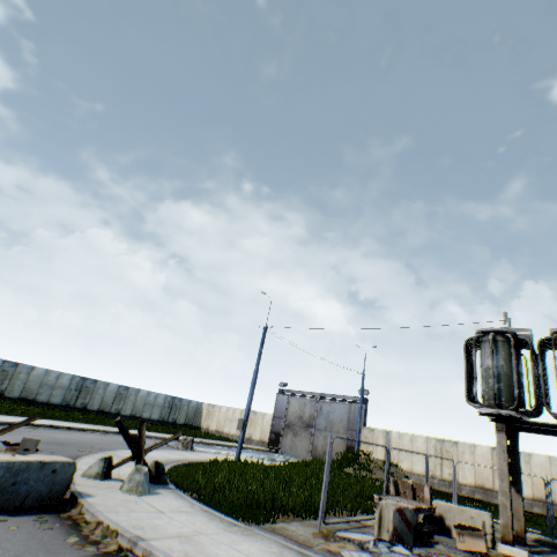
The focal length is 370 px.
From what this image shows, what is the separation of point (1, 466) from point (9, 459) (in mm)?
166

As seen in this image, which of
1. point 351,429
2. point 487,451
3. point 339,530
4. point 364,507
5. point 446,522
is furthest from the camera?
point 351,429

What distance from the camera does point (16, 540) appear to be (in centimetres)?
650

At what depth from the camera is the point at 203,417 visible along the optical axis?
48.9 meters

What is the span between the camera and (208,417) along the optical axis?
48.3m

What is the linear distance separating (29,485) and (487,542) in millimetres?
11355

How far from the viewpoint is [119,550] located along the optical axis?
678cm

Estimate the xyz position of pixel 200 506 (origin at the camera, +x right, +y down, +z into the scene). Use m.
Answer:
(-1.90, 5.74, 9.90)

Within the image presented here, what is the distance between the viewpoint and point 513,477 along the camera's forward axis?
13.0m

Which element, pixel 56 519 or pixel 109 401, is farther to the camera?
pixel 109 401

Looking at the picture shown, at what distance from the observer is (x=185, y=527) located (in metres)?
7.94

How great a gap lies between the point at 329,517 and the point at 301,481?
2820 mm

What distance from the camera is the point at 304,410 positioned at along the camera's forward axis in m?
39.9

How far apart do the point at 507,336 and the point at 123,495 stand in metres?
12.8

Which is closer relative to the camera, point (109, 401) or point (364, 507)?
point (364, 507)

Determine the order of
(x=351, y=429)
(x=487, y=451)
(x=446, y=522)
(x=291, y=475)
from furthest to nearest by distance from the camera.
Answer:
1. (x=351, y=429)
2. (x=487, y=451)
3. (x=291, y=475)
4. (x=446, y=522)

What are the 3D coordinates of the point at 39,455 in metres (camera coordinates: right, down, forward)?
(-5.19, 3.88, 8.80)

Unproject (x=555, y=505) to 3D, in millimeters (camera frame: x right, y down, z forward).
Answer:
(18509, 15104, 24426)

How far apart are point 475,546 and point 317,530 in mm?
4423

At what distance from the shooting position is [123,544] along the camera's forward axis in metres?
6.95

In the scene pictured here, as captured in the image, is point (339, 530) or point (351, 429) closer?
point (339, 530)

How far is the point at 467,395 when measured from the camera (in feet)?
43.8

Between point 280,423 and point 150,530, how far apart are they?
1404 inches
